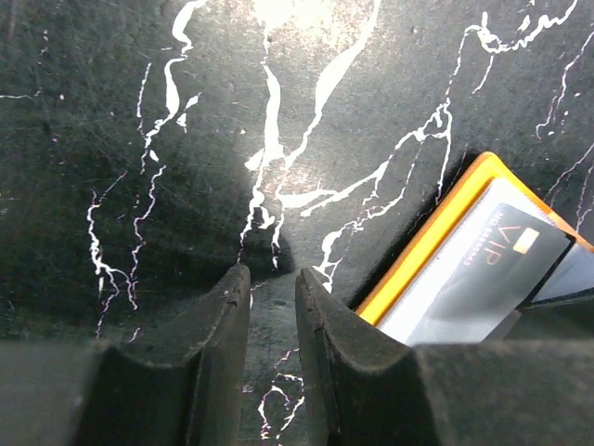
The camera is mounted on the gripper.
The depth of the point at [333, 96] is 131 millimetres.
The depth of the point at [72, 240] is 123 millimetres.
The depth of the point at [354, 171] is 146 millimetres.
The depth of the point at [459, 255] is 166 millimetres.
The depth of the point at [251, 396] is 179 millimetres.
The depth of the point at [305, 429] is 202 millimetres.
